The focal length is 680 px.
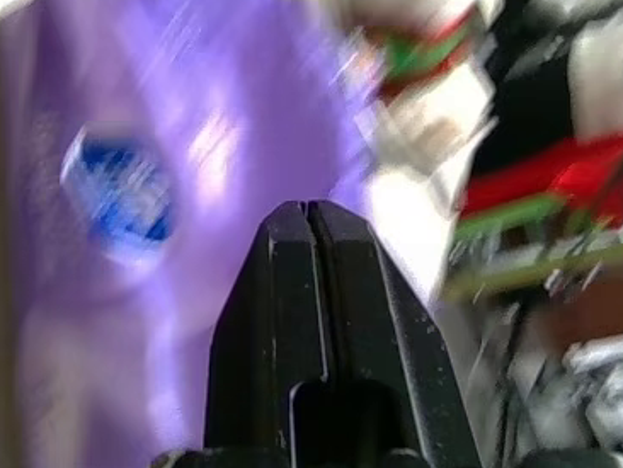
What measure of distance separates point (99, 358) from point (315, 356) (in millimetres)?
79

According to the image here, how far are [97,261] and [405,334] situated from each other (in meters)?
0.082

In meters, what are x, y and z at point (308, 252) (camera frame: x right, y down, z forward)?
(0.000, 0.002, 0.084)

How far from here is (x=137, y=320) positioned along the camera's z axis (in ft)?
0.443

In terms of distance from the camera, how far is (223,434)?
0.222 ft

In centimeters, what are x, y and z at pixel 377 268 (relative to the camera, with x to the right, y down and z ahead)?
(0.8, 0.4, 8.4)

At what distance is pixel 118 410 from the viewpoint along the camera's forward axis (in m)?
0.134

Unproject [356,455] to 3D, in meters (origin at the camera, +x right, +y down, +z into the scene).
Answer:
(0.005, 0.024, 0.073)

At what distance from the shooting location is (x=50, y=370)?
0.141 m

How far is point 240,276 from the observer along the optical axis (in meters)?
0.085

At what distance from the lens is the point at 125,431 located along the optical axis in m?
0.134

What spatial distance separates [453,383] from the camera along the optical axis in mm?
72

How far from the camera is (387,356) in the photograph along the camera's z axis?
0.236 ft

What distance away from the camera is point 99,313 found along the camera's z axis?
0.136 metres
